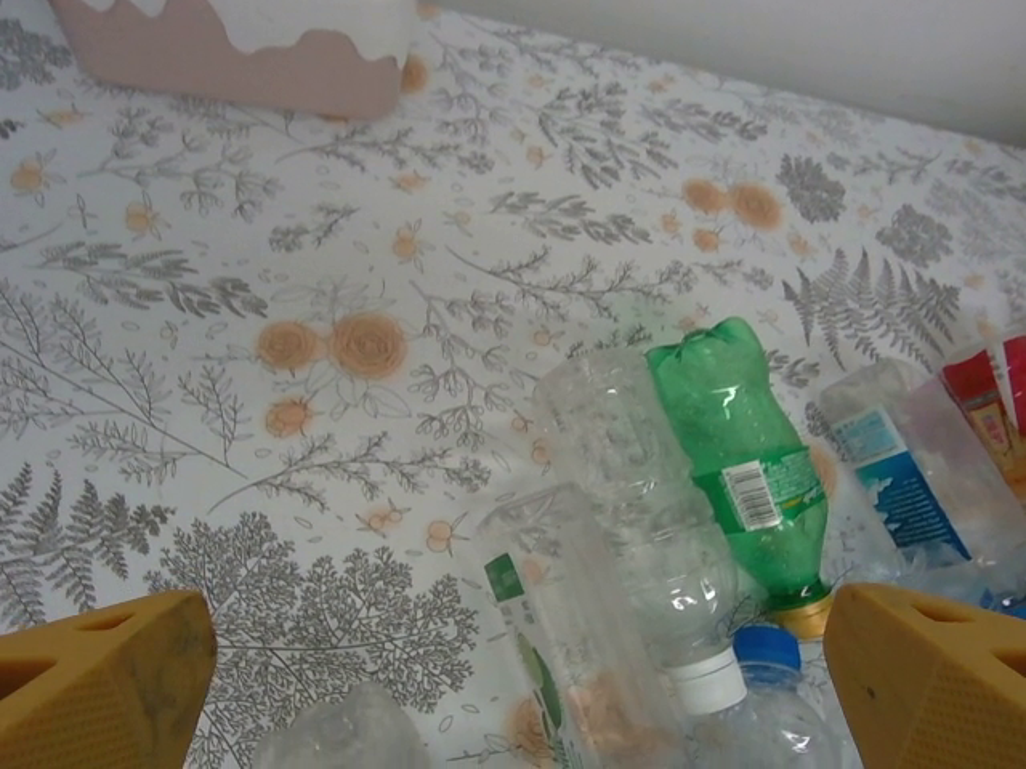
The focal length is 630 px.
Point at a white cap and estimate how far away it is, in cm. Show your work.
Pixel: (710, 684)
Opposite edges: (677, 697), (741, 672)
Span in the image = √((741 − 677)² + (697 − 672)²) = 69 px
Actual span ≈ 3.0 cm
Depth = focal length × actual span ÷ span in the image = 630 × 3.0 ÷ 69 = 27.4 cm
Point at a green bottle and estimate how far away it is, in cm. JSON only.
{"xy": [757, 476], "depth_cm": 29.6}
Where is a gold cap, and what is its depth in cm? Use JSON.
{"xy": [807, 620], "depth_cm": 30.6}
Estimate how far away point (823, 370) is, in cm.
40.4
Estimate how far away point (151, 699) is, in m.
0.080
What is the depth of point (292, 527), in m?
0.290
